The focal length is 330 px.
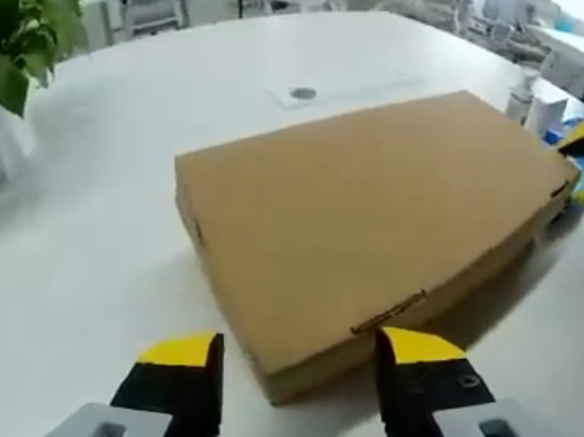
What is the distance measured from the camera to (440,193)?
0.609 ft

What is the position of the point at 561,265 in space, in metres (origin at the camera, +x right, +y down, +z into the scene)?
(0.268, 0.055, 0.248)

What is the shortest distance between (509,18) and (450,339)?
4637mm

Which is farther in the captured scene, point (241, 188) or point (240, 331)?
point (241, 188)

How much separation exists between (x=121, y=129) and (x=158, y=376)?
0.427m

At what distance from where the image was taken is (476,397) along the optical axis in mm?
64

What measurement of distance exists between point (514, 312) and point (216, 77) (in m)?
0.553

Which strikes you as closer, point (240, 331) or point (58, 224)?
point (240, 331)

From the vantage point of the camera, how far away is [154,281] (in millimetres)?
249

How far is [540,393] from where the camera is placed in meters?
0.168

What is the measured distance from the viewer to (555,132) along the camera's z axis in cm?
37.0

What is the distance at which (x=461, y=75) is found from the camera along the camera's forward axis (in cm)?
57.5

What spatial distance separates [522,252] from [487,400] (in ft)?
0.874

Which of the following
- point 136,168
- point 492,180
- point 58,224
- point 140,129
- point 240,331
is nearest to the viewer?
point 240,331

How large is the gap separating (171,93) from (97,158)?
190mm

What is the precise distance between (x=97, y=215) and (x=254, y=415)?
24.4 cm

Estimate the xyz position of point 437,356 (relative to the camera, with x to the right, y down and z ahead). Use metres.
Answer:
(0.043, 0.043, 0.087)

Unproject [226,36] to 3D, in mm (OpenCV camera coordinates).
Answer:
(-171, -453, 731)

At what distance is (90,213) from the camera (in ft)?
0.980

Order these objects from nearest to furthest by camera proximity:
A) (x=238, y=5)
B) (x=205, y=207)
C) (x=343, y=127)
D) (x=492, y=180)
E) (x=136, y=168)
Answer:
(x=205, y=207)
(x=492, y=180)
(x=343, y=127)
(x=136, y=168)
(x=238, y=5)

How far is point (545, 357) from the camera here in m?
0.188

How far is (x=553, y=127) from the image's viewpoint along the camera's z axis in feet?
1.251
